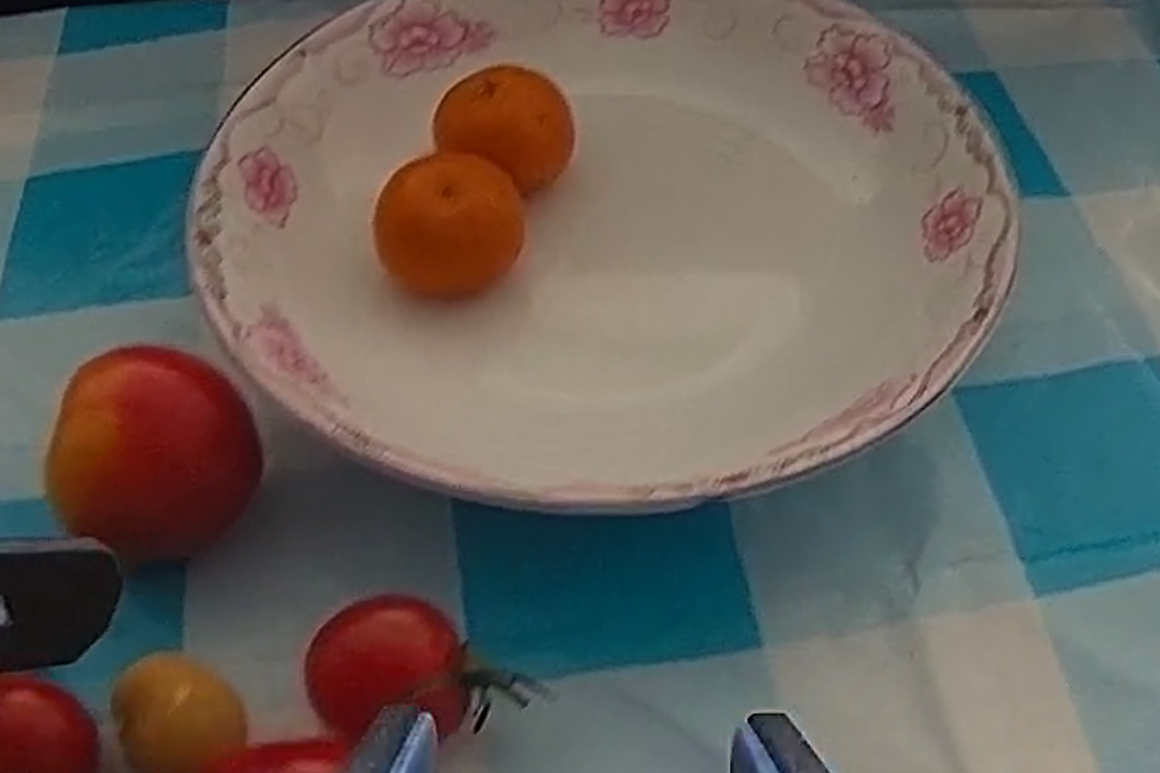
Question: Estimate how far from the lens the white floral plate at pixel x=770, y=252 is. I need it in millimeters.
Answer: About 284 millimeters.

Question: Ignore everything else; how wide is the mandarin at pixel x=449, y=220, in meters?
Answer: About 0.03 meters.

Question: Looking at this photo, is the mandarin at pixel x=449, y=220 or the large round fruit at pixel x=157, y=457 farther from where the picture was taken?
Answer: The mandarin.

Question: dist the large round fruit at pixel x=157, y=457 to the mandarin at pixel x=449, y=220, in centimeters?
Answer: About 8 centimeters.

